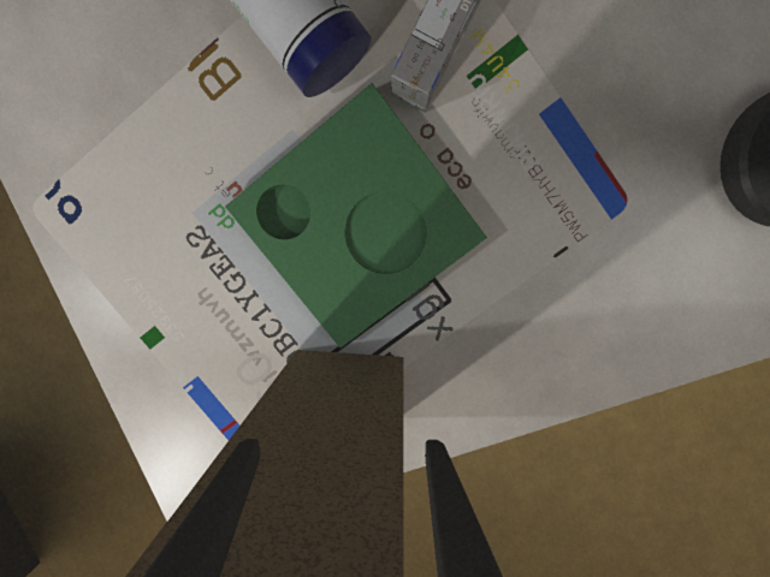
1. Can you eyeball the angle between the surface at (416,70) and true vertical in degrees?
90
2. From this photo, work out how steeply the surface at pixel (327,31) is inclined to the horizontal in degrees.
12
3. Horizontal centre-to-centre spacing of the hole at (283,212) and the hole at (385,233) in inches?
2.7
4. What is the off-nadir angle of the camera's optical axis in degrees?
10
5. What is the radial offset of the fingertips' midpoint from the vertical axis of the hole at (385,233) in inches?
1.6
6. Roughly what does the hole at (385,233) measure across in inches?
2.1
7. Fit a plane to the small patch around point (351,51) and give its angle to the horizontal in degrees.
90
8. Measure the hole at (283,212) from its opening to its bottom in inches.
0.5
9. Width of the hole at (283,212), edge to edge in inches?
1.4
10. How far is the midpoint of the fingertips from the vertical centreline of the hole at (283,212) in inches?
3.3
